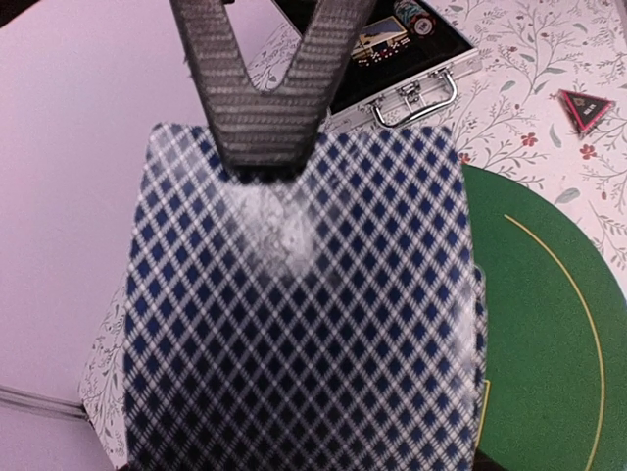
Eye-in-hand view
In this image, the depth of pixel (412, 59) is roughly 15.5 in.
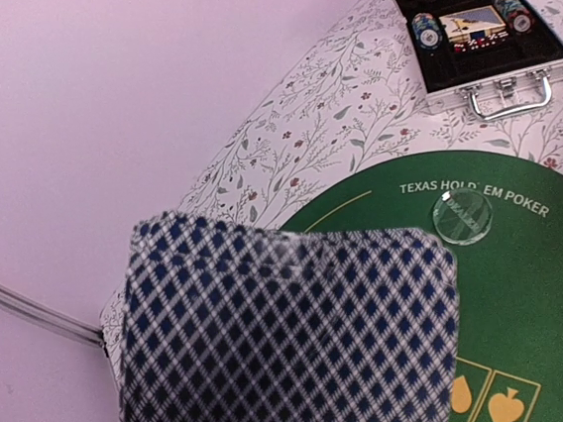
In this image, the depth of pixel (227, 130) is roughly 25.0 in.
